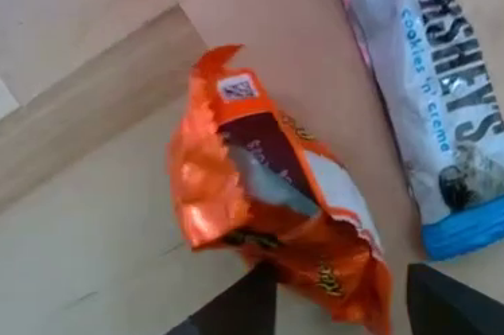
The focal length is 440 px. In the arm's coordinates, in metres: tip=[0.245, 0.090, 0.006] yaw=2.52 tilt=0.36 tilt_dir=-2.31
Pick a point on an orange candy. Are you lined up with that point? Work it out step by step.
Orange candy: pixel (272, 202)
Where the gripper would land: (343, 281)
Gap right in the image ≈ -0.017 m
Gap up in the image ≈ 0.019 m
Image right, in the arm's axes = (cos(yaw), sin(yaw)) = (cos(2.52), sin(2.52)) = (-0.813, 0.582)
Image up, in the arm's axes = (-sin(yaw), cos(yaw)) = (-0.582, -0.813)
Move = gap right × image right + gap up × image up = -0.017 × (-0.813, 0.582) + 0.019 × (-0.582, -0.813) = (0.003, -0.025) m
New position = tip + move = (0.245, 0.090) + (0.003, -0.025) = (0.248, 0.065) m
Length of the move = √(0.003² + (-0.025)²) = 0.025 m
Lined up (within 0.02 m)? 0.025 ≥ 0.02, so no
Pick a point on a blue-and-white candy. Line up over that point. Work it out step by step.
Blue-and-white candy: pixel (441, 108)
Where the gripper would land: (343, 281)
Gap right in the image ≈ 0.026 m
Gap up in the image ≈ 0.044 m
Image right, in the arm's axes = (cos(yaw), sin(yaw)) = (cos(2.52), sin(2.52)) = (-0.813, 0.582)
Image up, in the arm's axes = (-sin(yaw), cos(yaw)) = (-0.582, -0.813)
Move = gap right × image right + gap up × image up = 0.026 × (-0.813, 0.582) + 0.044 × (-0.582, -0.813) = (-0.047, -0.021) m
New position = tip + move = (0.245, 0.090) + (-0.047, -0.021) = (0.198, 0.069) m
Length of the move = √((-0.047)² + (-0.021)²) = 0.051 m
Already lined up (within 0.02 m)? 0.051 ≥ 0.02, so no
